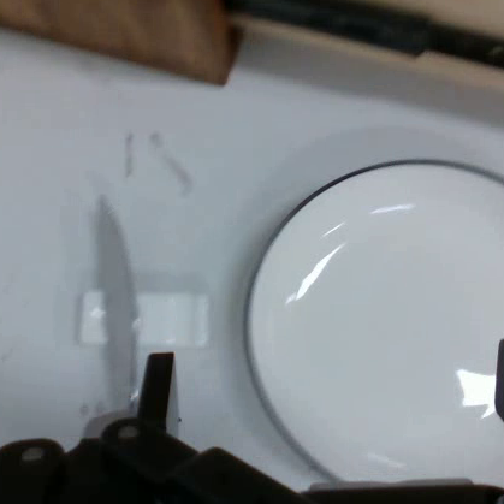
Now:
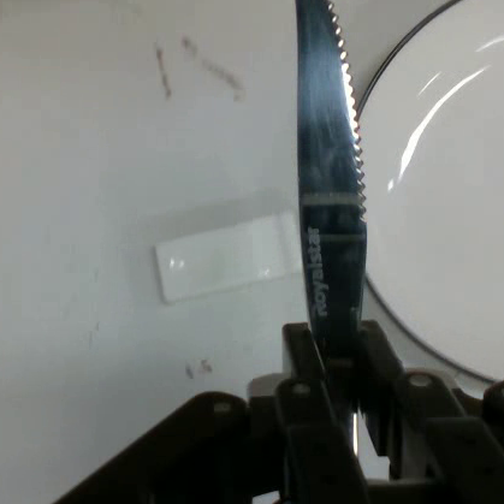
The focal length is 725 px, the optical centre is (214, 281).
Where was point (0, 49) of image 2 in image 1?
[0, 96]
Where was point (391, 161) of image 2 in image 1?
[293, 278]
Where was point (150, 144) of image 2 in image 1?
[105, 209]
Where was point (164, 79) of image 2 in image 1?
[131, 160]
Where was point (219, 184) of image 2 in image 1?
[152, 258]
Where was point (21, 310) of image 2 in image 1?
out of view
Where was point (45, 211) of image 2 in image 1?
out of view
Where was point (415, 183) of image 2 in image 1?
[308, 301]
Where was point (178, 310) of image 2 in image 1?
[88, 354]
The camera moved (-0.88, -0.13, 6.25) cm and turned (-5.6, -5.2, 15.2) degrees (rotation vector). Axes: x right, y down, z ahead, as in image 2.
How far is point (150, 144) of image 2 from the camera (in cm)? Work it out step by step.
Match in image 1: (105, 209)
Lens distortion: small
With the camera's turn undone = (105, 209) rotated by (5.6, 5.2, -15.2) degrees = (145, 161)
Disparity in y = 161 - 144 = 17 px
Pixels from centre = 161 - 281 = -120 px
Depth = (focal length * move down - pixels from centre * move ahead) / disparity = (725 * (-0.13) - (-120) * 6.25) / 17 = (-94.25 - (-750)) / 17 = 655.75 / 17 = 38.6 cm
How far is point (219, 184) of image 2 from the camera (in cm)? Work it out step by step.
Match in image 1: (152, 258)
Lens distortion: small
With the camera's turn undone = (152, 258) rotated by (5.6, 5.2, -15.2) degrees = (204, 196)
Disparity in x = 204 - 219 = -15 px
Pixels from centre = 204 - 214 = -10 px
Depth = (focal length * move right - pixels from centre * move ahead) / disparity = (725 * (-0.88) - (-10) * 6.25) / (-15) = (-638 - (-62.5)) / (-15) = -575.5 / (-15) = 38.4 cm
